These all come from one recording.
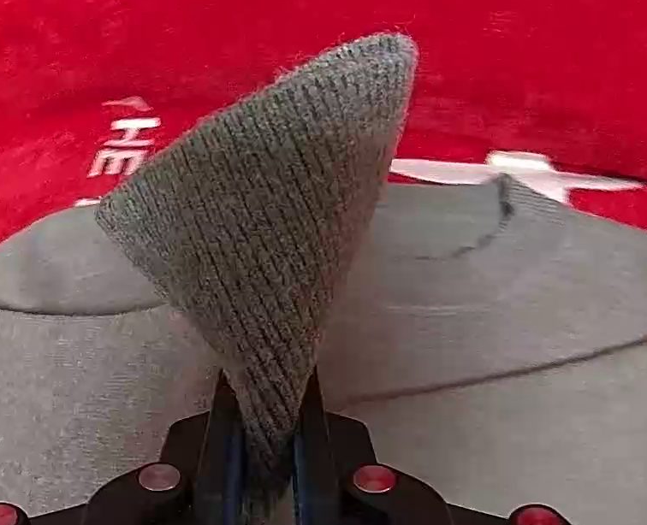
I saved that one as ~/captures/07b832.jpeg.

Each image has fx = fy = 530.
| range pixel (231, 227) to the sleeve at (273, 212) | 0.8 centimetres. |
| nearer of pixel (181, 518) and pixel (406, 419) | Pixel (181, 518). |
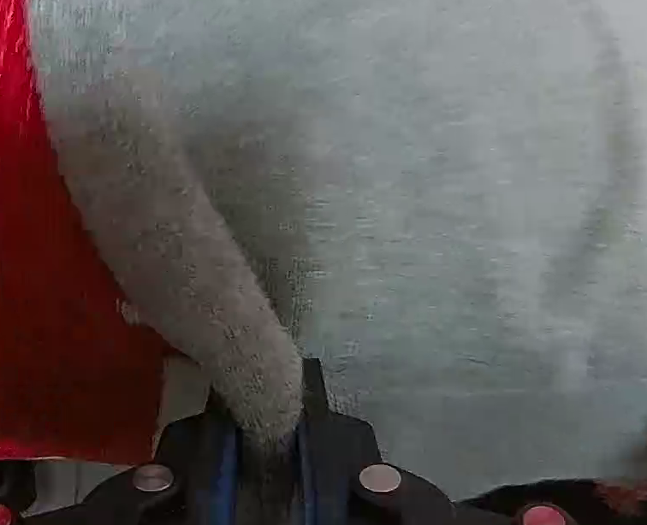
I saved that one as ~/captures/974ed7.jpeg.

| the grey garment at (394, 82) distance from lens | 13.4 centimetres. |
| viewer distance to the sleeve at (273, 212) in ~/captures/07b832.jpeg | 9.3 centimetres. |
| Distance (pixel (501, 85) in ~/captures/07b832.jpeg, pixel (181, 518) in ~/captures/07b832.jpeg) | 23.9 centimetres. |
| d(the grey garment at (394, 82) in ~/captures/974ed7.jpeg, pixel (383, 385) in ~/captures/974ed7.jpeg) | 7.8 centimetres. |
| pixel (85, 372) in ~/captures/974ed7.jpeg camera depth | 10.5 centimetres. |
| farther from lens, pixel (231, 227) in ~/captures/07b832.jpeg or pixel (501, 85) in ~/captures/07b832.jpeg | Pixel (501, 85) in ~/captures/07b832.jpeg. |
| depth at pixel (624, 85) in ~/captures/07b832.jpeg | 22.7 centimetres. |
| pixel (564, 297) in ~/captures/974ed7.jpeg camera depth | 14.8 centimetres. |
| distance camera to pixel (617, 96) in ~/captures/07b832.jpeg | 23.2 centimetres. |
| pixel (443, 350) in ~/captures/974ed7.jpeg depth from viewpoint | 13.2 centimetres. |
